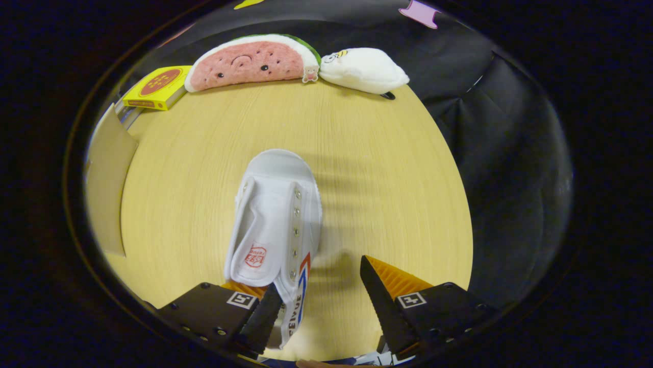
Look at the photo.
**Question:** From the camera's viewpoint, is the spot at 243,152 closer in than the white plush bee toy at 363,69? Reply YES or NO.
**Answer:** YES

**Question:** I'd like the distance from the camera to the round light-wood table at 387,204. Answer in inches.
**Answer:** 8.2

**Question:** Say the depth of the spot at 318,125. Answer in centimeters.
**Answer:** 24.6

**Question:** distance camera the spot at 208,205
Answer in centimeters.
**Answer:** 15.8

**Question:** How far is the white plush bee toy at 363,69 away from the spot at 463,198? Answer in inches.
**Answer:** 14.1

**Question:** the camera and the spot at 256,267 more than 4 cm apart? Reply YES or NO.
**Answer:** YES

